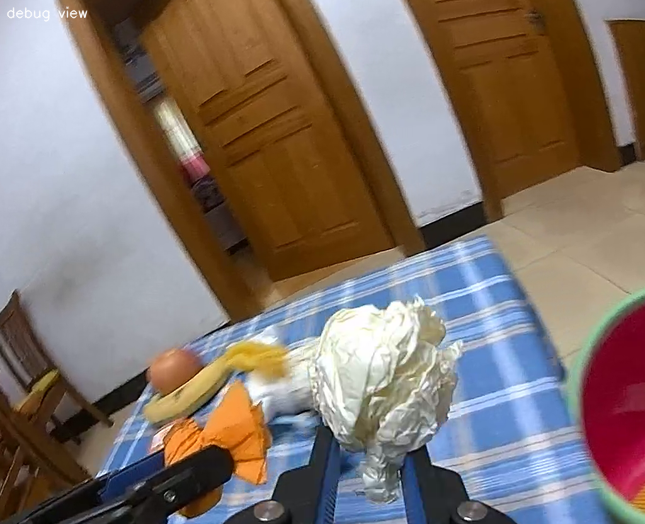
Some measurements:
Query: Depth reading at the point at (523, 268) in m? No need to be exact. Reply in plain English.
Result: Maybe 1.3 m.
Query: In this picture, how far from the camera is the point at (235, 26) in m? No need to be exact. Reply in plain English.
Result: Close to 1.6 m.
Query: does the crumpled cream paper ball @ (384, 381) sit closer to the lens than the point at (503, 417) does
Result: yep
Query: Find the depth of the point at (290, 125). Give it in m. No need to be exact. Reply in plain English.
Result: Maybe 1.8 m.
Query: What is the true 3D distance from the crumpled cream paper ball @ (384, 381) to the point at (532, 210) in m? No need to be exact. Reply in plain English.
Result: Looks like 1.9 m.
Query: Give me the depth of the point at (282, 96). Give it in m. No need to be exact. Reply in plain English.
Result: Roughly 1.8 m.
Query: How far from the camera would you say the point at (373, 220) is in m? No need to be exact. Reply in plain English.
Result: It's 1.9 m away.
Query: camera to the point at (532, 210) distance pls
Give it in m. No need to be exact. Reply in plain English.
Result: It's 1.7 m away.
